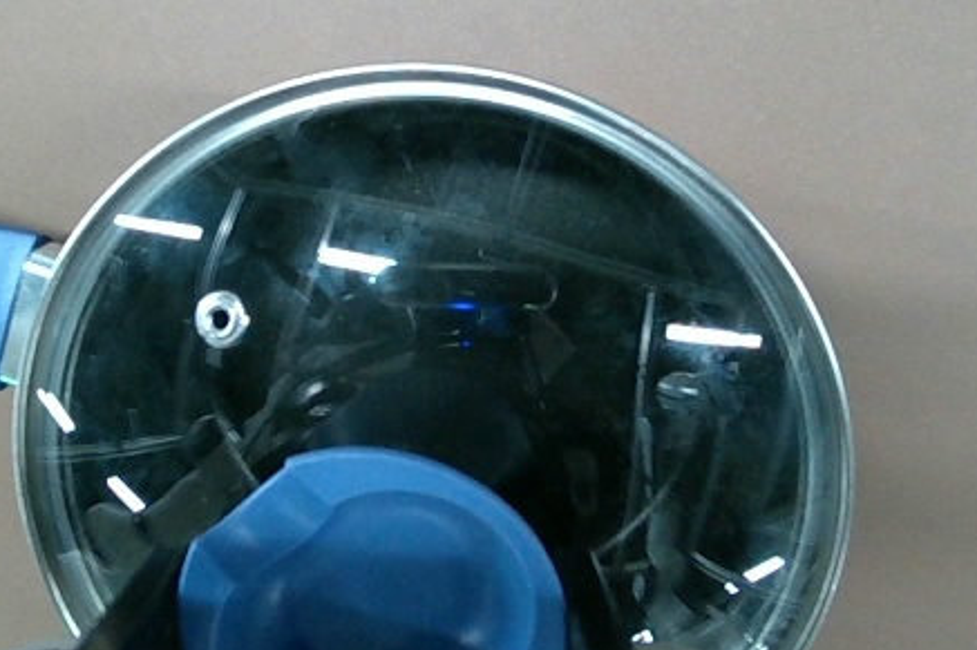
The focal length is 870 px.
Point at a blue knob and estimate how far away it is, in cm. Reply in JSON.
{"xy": [372, 606], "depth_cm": 13.5}
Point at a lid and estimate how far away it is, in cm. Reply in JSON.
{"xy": [461, 269], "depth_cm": 17.4}
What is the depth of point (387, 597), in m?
0.14
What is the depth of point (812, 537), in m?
0.17
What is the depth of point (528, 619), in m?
0.13
